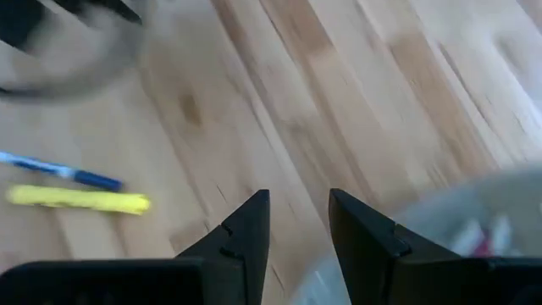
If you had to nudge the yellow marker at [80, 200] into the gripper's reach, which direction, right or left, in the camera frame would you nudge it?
Right
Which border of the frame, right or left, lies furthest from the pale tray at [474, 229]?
Left
